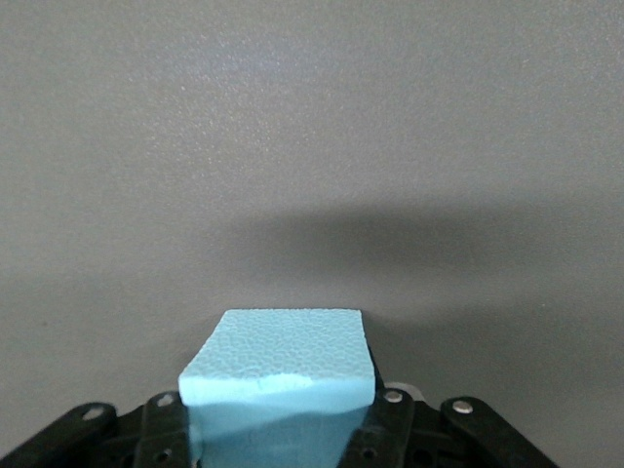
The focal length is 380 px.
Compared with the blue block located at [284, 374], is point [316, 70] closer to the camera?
no
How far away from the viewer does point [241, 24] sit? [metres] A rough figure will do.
0.14
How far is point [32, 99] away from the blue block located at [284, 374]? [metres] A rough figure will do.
0.14
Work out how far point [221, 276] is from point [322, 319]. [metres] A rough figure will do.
0.04
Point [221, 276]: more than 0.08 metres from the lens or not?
yes
